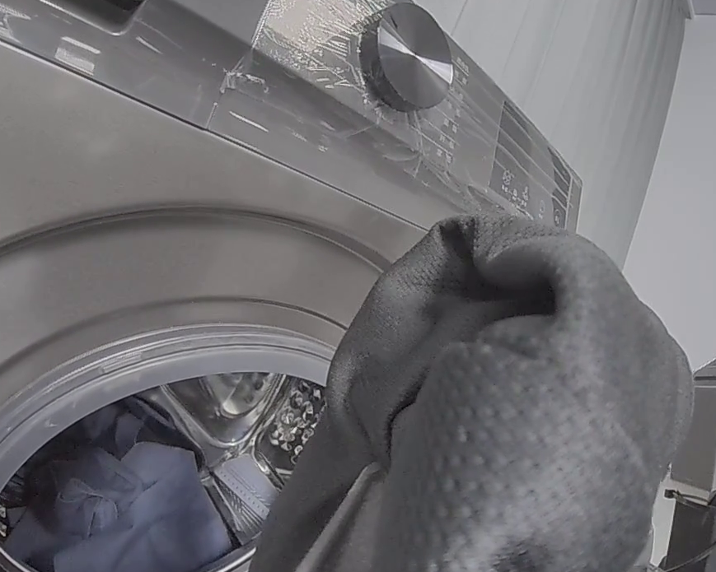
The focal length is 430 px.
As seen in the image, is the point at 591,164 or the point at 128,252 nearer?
the point at 128,252

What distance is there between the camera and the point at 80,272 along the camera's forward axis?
0.172m

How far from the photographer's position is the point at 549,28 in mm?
1097

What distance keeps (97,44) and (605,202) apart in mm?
2122

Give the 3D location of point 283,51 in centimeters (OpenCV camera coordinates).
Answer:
(-3.4, -10.1, 16.9)

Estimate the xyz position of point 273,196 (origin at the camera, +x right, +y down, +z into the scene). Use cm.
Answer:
(-4.1, -4.3, 20.2)

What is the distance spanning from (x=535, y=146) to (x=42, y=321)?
1.145 feet

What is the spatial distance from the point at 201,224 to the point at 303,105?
0.242 feet

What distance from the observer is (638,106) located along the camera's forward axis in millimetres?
1790

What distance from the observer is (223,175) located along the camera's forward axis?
0.184 m

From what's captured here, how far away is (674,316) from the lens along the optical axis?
2.017 m

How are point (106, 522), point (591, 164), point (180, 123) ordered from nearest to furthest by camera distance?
point (180, 123)
point (106, 522)
point (591, 164)

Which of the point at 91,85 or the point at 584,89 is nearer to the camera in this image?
the point at 91,85

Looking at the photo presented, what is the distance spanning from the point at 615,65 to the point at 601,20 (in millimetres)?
259

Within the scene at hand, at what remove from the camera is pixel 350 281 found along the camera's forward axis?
0.264m

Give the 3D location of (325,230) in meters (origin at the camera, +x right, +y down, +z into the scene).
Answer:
(-0.018, -0.030, 0.233)

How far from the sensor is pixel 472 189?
274 millimetres

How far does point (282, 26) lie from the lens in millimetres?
166

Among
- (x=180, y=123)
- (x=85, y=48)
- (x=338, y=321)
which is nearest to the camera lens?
(x=85, y=48)

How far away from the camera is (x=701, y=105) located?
1.989 m

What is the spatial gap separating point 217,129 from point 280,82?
0.035 metres

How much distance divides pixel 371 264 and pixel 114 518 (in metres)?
0.376
